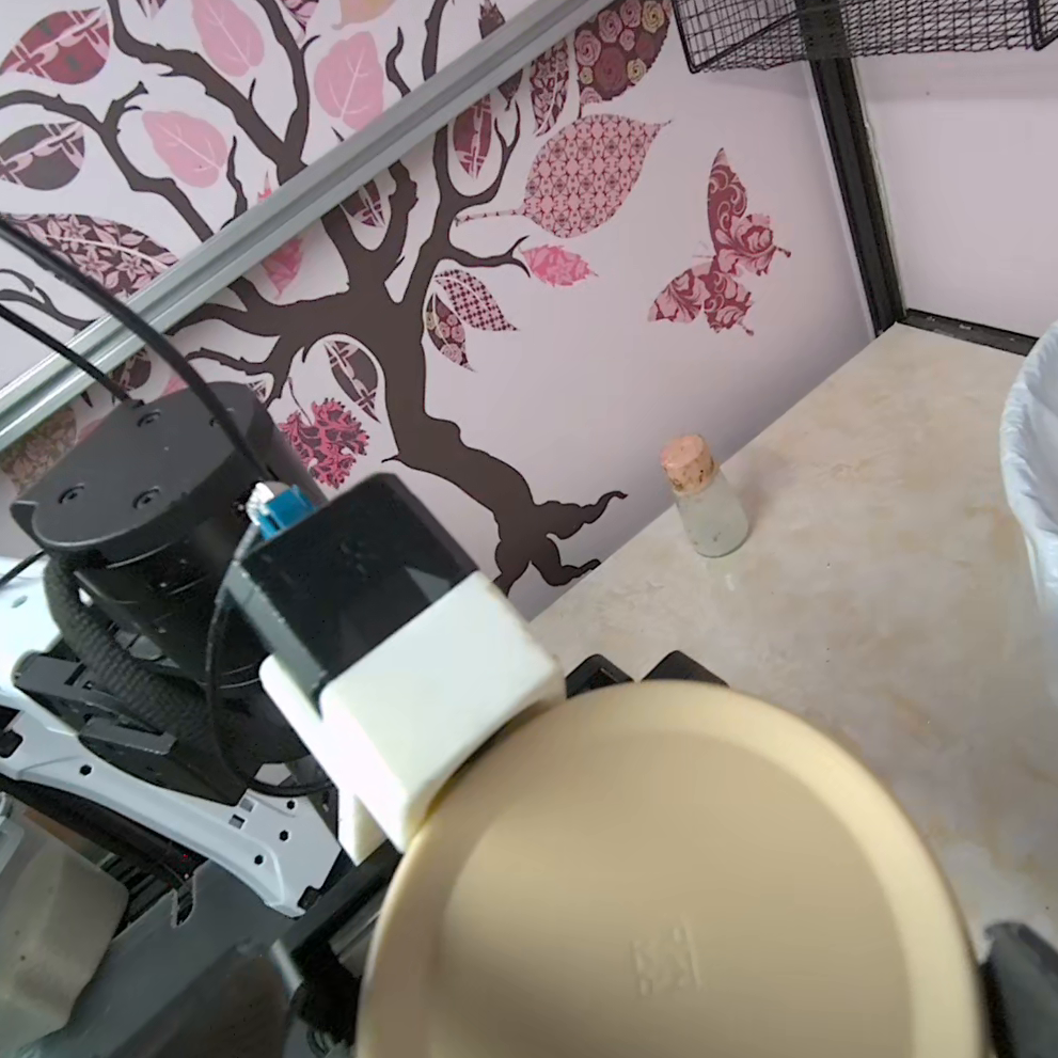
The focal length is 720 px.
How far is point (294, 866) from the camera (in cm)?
48.4
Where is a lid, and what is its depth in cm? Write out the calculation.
Pixel: (675, 949)
Edges: (373, 955), (970, 955)
Apparent size = 970 - 373 = 597 px
Physical size ≈ 7.7 cm
Distance = focal length × physical size / apparent size = 720 × 7.7 / 597 = 9.3 cm
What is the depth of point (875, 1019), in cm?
8.7
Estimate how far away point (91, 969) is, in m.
0.742
